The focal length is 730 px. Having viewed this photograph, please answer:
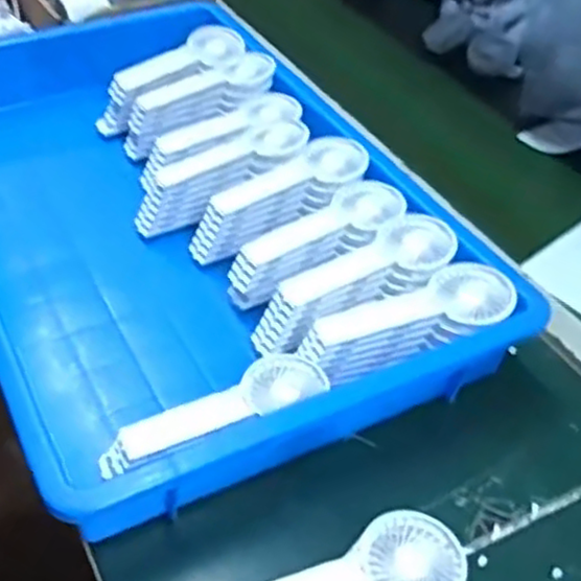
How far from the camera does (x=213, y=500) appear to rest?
504 millimetres

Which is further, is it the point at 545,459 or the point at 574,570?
the point at 545,459

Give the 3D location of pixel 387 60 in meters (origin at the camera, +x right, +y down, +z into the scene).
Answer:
(0.121, -0.295, 0.964)

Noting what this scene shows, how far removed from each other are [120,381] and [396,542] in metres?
0.235

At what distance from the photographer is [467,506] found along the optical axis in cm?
50.8

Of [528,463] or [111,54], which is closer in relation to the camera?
[528,463]

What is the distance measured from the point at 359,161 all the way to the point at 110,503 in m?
0.375

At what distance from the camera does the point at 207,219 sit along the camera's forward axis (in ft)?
2.024

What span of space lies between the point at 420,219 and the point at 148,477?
1.019 feet

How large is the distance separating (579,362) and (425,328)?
0.161 metres

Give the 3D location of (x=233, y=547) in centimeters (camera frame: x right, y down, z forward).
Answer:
(-3.9, 17.5, 49.7)

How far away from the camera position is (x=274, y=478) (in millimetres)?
518

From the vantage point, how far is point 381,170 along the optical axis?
646 mm

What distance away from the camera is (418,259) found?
1.887ft

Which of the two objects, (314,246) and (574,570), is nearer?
(574,570)

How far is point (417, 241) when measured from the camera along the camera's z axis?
1.926 feet

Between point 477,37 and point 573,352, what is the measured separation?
54.2 cm

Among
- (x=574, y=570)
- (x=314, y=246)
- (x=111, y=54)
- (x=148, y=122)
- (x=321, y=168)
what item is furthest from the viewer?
(x=111, y=54)

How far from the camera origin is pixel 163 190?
0.631m

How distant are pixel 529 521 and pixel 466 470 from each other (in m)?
0.050

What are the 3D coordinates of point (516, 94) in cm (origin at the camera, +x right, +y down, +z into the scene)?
(27.8, -24.3, 95.5)

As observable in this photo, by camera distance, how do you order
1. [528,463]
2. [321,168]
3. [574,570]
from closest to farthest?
[574,570] → [528,463] → [321,168]

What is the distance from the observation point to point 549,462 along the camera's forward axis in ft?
1.781
